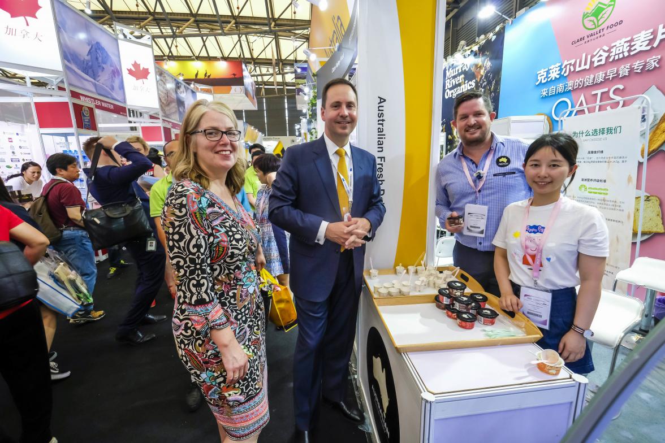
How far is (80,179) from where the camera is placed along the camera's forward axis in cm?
520

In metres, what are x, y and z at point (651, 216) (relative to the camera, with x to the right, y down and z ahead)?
(3.37, -0.05, 3.27)

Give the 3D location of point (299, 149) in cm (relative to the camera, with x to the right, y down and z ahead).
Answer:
(-17, -37, 161)

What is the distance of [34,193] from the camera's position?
461cm

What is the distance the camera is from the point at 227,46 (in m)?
14.5

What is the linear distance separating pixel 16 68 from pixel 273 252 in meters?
3.33

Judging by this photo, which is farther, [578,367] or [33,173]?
[33,173]

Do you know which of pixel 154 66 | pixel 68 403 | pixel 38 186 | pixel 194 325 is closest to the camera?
pixel 194 325

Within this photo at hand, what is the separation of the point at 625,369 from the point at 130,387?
2.89 meters

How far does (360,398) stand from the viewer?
2.08 metres

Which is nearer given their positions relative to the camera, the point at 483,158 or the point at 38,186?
the point at 483,158

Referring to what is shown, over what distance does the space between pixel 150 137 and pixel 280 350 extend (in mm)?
7179

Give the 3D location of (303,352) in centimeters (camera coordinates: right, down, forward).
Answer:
(-15, 70, 164)

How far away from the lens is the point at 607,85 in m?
3.54

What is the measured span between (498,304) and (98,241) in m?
2.80

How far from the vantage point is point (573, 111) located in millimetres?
3914

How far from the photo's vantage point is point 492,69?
5.56m

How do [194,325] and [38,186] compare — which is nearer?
[194,325]

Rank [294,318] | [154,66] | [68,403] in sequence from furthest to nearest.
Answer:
[154,66]
[294,318]
[68,403]

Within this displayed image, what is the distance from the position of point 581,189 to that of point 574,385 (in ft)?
10.9

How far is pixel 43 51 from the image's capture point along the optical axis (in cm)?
343

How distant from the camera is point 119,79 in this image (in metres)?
5.06

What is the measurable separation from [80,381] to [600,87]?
592 centimetres
